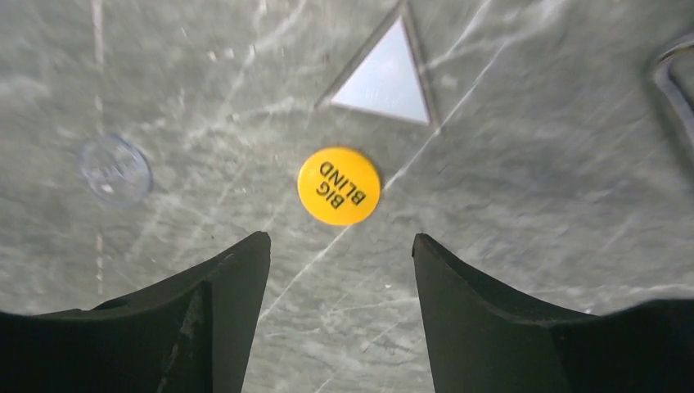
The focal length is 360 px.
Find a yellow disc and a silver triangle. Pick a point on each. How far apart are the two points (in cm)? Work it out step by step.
Yellow disc: at (338, 183), depth ≈ 21.3 cm
Silver triangle: at (381, 90), depth ≈ 18.9 cm
Offset in the image plane ≈ 5.4 cm
Depth offset = 21.3 - 18.9 = 2.4 cm
Distance = √(offset in the image plane² + depth offset²) = √(5.4² + 2.4²) = 5.9 cm
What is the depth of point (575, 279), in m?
0.222
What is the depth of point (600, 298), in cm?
22.5
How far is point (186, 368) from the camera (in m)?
0.077
